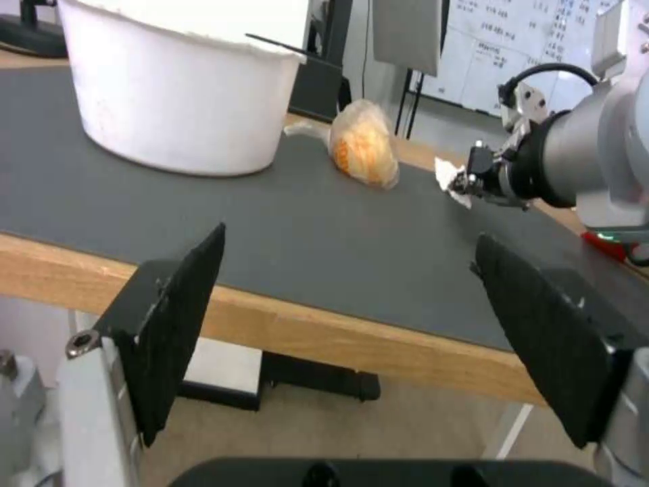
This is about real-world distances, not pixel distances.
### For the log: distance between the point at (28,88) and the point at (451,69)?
Roughly 2.840 m.

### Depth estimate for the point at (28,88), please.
Roughly 0.332 m.

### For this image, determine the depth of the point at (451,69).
2.650 m from the camera.

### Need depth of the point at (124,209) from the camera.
That's 0.206 m.

